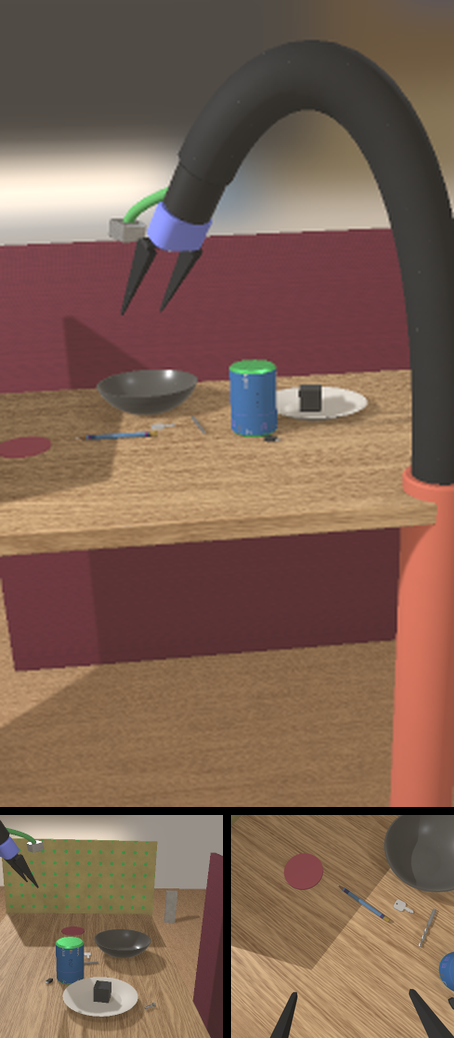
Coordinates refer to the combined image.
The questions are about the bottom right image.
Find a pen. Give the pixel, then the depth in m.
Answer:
(364,904), 0.324 m

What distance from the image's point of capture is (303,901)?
339 mm

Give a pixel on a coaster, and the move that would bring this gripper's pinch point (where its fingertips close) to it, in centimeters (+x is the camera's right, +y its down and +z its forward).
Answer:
(303, 871), offset (-9.1, -15.6, 25.9)

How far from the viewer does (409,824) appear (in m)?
0.335

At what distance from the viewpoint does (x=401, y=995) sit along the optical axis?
0.967ft

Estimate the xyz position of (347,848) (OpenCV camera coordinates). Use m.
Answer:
(0.011, -0.175, 0.360)

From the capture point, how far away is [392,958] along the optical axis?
1.013 feet

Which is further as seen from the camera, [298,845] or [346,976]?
[298,845]

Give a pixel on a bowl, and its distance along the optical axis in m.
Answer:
[422, 851], 0.347 m

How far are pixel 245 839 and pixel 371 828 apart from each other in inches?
11.55

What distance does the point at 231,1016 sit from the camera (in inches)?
42.73

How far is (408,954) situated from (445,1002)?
10.3cm

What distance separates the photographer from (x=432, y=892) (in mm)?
332

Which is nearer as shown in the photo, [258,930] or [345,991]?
[345,991]

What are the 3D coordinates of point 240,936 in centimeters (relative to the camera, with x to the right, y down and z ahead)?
(-21.0, 2.1, 32.9)

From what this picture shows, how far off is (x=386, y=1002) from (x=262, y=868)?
37.8cm

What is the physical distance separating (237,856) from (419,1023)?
509mm

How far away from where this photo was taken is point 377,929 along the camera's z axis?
321 mm

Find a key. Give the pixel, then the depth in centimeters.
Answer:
[401,906], 32.5 centimeters

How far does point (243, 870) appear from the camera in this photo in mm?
359

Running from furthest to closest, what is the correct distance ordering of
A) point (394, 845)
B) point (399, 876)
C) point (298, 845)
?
point (298, 845), point (394, 845), point (399, 876)
